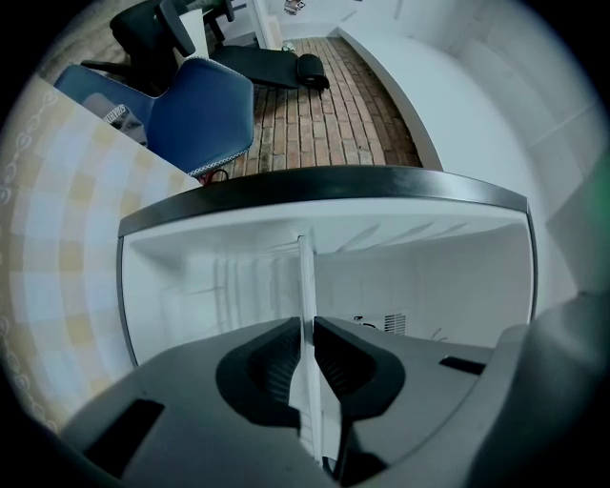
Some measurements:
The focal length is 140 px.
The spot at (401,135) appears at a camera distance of 52 centimeters.
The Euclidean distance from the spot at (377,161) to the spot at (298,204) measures 63 centimeters.
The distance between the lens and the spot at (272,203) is 7 centimeters.
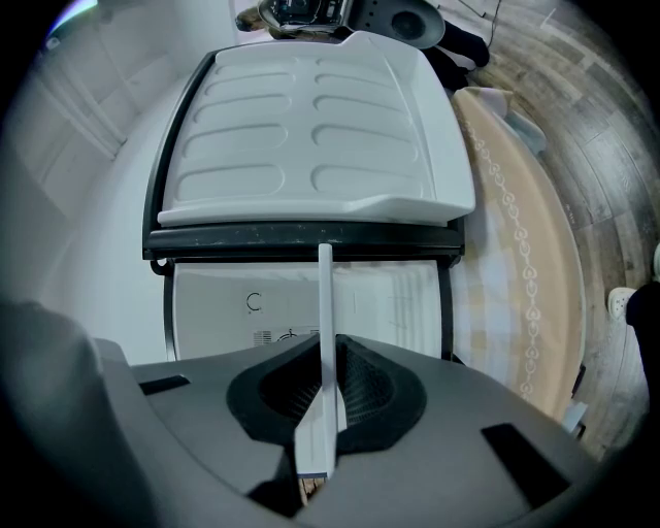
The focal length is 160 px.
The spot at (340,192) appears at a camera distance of 17 centimeters.
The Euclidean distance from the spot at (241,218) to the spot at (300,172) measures 8 centimeters.
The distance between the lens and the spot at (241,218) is 15 centimeters.
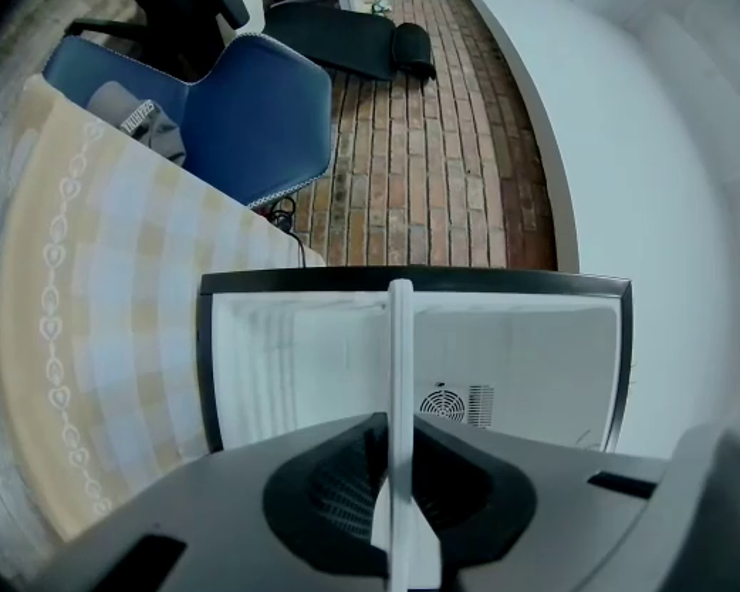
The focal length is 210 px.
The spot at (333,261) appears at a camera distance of 64 centimeters.
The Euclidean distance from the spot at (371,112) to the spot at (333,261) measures 58 centimeters.
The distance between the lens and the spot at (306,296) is 19 centimeters.
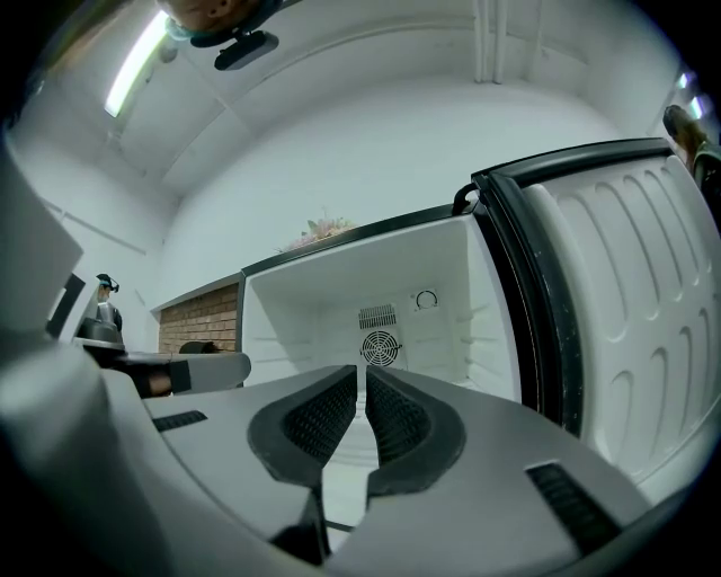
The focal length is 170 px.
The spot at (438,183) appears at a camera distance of 56 centimeters.
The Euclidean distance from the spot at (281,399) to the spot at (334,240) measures 21 centimeters.
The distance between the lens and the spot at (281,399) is 6 centimeters.
